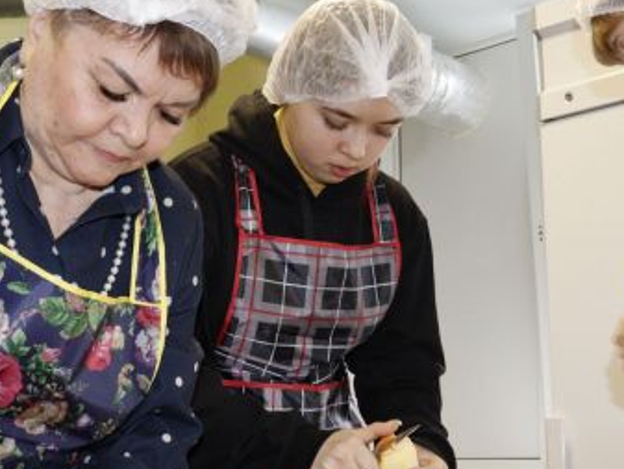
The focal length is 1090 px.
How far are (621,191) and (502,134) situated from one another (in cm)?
218

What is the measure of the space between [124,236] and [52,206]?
91 mm

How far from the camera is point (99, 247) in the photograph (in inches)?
50.6

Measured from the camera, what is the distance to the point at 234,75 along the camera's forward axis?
5.09 metres

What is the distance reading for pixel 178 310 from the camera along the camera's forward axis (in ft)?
4.47

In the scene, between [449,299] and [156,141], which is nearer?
[156,141]

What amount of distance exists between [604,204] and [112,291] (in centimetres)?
141

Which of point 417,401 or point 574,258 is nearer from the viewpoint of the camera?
point 417,401

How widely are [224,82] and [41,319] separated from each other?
405cm

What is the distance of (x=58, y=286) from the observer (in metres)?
1.21

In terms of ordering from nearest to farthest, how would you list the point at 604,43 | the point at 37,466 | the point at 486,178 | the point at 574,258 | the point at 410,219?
the point at 37,466, the point at 604,43, the point at 410,219, the point at 574,258, the point at 486,178

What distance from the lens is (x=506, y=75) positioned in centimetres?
463

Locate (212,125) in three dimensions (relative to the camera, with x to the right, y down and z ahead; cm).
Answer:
(-47, -51, 516)

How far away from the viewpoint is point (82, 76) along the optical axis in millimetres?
1241

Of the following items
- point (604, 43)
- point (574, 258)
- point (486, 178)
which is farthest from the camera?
point (486, 178)

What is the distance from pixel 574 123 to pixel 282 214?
0.88 meters

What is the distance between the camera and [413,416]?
6.25ft

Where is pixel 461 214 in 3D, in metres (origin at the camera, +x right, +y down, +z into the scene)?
(0.63, -0.08, 4.57)

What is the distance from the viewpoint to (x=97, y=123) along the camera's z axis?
123cm

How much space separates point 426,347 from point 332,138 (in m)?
0.43

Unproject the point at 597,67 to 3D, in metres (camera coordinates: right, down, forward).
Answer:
(0.64, -0.37, 2.43)

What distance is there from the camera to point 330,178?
1.91 meters

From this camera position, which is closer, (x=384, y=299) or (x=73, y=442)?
(x=73, y=442)
